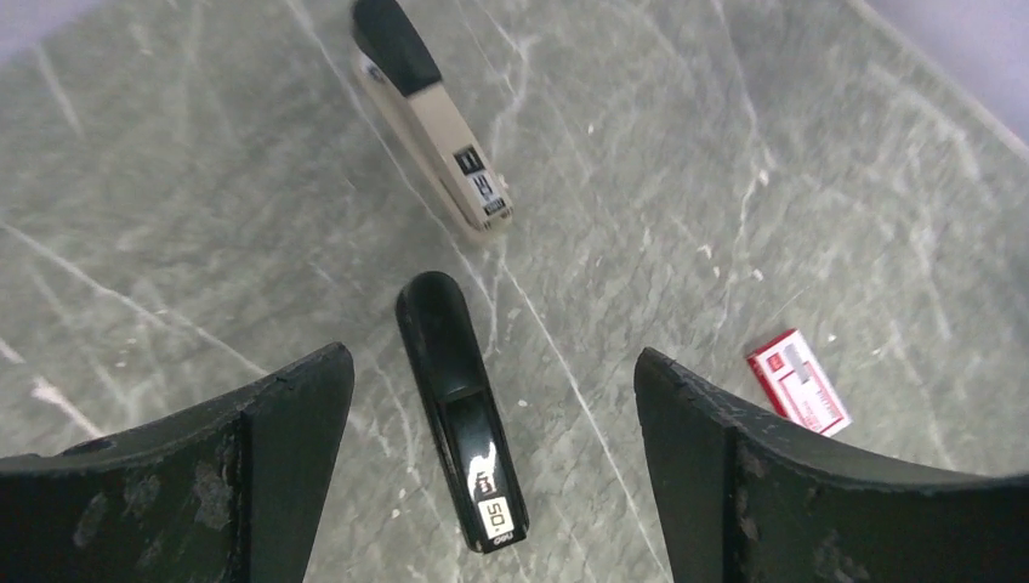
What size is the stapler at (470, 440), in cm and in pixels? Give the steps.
Real span ~ 14.3 cm
Edges: (419, 273), (503, 546)
Span in the image = sqrt((503 - 419)**2 + (546 - 273)**2) = 286 px
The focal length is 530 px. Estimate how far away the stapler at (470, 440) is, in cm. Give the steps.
Depth = focal length * real span / span in the image = 530 * 14.3 / 286 = 26.5 cm
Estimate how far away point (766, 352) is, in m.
0.34
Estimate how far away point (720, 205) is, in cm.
36.8
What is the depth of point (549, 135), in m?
0.35
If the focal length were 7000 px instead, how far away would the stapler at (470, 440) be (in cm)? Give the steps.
Depth = focal length * real span / span in the image = 7000 * 14.3 / 286 = 350.0 cm
